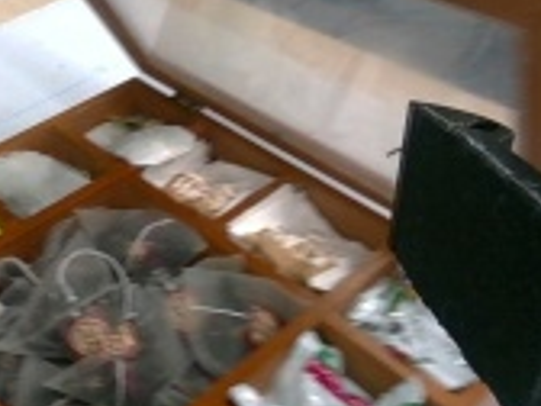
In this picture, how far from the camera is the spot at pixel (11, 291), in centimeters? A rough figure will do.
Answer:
30
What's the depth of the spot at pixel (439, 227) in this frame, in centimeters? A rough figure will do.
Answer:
11
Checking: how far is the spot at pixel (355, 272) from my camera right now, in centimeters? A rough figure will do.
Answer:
31
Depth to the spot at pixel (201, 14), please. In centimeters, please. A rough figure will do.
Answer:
28
